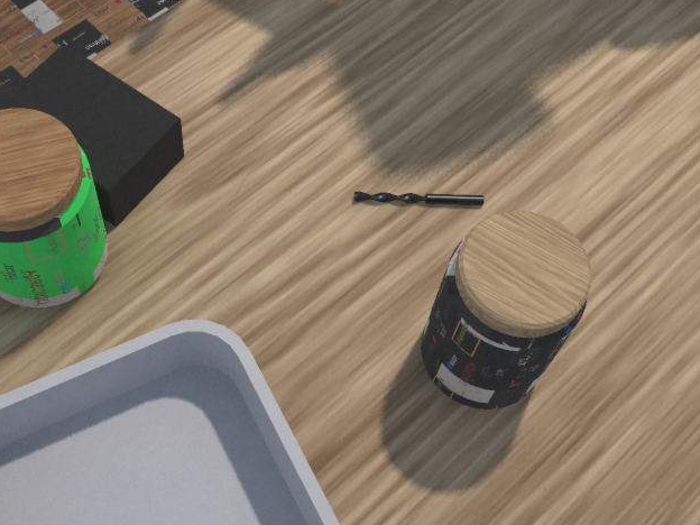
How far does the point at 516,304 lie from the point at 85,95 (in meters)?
0.314

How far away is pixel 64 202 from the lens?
55.3 centimetres

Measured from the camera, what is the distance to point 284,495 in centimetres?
58.8

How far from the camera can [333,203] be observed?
0.687 metres

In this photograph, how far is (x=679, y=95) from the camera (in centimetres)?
75.6

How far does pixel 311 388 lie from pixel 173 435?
0.288ft

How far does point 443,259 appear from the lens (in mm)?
674

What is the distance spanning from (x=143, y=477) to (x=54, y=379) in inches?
3.12

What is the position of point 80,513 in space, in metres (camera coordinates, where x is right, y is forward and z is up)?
(-0.153, 0.572, -0.142)

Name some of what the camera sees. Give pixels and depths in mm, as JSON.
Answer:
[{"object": "box", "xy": [104, 127], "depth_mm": 645}, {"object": "jar", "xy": [26, 206], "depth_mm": 541}]

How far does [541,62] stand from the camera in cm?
76.0

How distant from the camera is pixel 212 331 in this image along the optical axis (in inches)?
22.70

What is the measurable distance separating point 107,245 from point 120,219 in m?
0.024

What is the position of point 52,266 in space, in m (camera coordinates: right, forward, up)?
(-0.173, 0.586, -0.002)

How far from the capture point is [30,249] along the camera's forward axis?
56.3 centimetres
